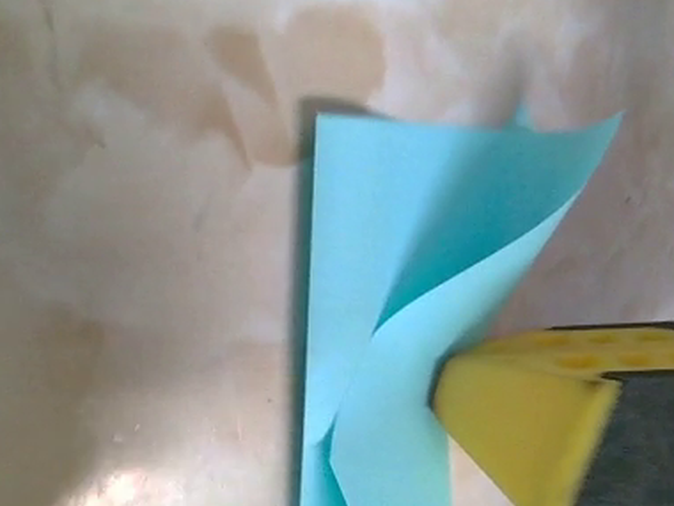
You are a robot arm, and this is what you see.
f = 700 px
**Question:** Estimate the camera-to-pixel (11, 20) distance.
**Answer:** Looks like 3.3in.

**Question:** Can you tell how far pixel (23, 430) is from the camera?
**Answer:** It's about 3.5in away.

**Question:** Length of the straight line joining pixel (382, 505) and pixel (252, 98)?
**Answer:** About 3.4in apart.

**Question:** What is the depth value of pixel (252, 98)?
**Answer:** Close to 4.3in.

